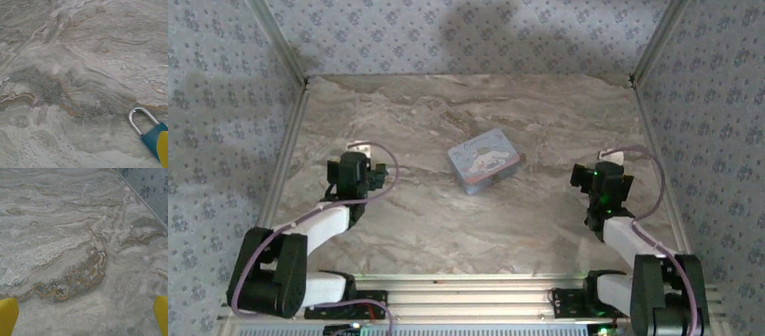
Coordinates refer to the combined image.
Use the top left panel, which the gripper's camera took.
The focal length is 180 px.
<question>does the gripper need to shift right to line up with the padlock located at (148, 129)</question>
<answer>yes</answer>
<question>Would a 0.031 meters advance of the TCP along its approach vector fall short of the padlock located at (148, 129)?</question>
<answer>yes</answer>
